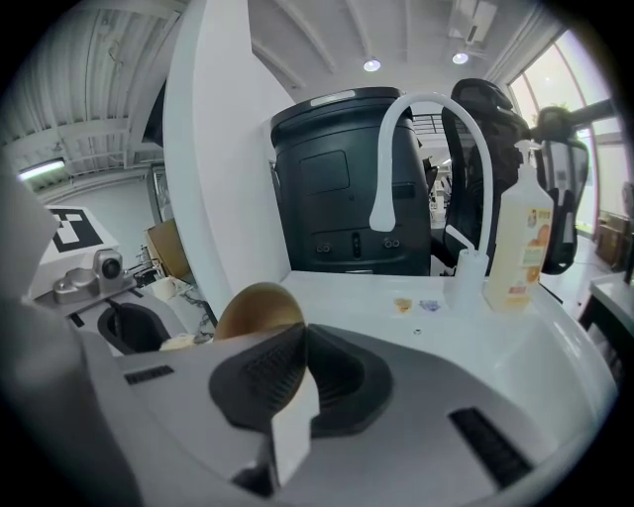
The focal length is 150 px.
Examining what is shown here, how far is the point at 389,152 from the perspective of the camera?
0.133 m

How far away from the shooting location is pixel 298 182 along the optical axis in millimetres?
485

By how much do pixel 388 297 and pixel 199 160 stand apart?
50.3 centimetres

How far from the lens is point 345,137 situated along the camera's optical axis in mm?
386

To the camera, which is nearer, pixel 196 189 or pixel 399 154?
pixel 196 189

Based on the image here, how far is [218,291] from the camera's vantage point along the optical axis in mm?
351

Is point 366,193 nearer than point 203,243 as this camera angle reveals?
No

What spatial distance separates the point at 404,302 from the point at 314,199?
1.304 feet

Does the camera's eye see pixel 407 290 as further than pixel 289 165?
No

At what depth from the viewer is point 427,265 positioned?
0.472 metres

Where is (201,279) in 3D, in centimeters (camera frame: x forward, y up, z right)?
(39.1, -7.9, -32.8)

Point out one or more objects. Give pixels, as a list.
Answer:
- bowl (261, 308)

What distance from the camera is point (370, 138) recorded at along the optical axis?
14.47 inches

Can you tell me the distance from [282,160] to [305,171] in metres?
0.113

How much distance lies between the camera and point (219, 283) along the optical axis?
333 millimetres

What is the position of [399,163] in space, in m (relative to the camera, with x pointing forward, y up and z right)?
(0.374, 0.271, 0.269)

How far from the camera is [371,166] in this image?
39.5cm

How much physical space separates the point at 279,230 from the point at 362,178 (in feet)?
1.002
